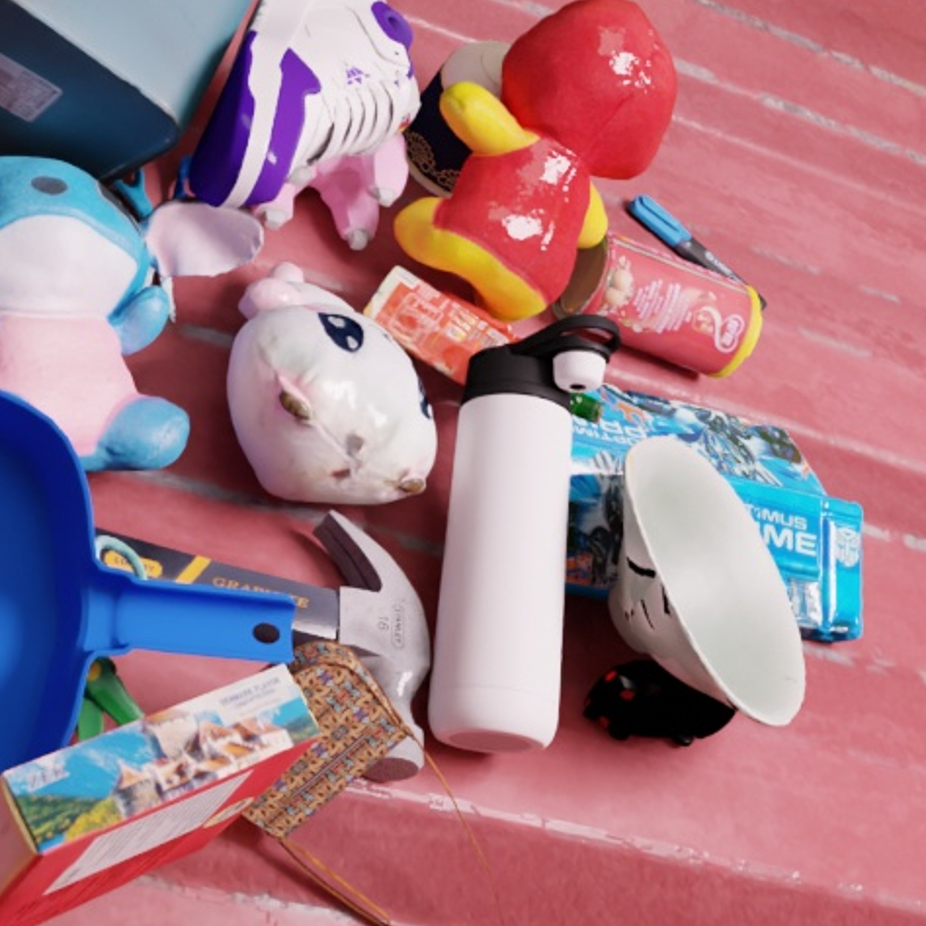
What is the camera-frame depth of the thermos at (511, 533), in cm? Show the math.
Opposite edges: (553, 323), (484, 754)
Real size across the view ≈ 23.8 cm
Size in the image = √((553 - 484)² + (754 - 323)²) = 436 px
Focal length ≈ 1790 px
Depth = focal length · real size / size in the image = 1790 · 23.8 / 436 = 97.7 cm
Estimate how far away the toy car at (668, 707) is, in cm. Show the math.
Opposite edges: (602, 674), (709, 737)
Real size across the view ≈ 7.1 cm
Size in the image = √((709 - 602)² + (737 - 674)²) = 124 px
Depth = focal length · real size / size in the image = 1790 · 7.1 / 124 = 102.5 cm
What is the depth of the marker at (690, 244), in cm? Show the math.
Opposite edges: (636, 195), (736, 282)
Real size across the view ≈ 9.5 cm
Size in the image = √((736 - 636)² + (282 - 195)²) = 133 px
Depth = focal length · real size / size in the image = 1790 · 9.5 / 133 = 127.9 cm
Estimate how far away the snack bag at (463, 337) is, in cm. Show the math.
Opposite edges: (374, 293), (601, 419)
Real size across the view ≈ 15.8 cm
Size in the image = √((601 - 374)² + (419 - 293)²) = 260 px
Depth = focal length · real size / size in the image = 1790 · 15.8 / 260 = 108.8 cm
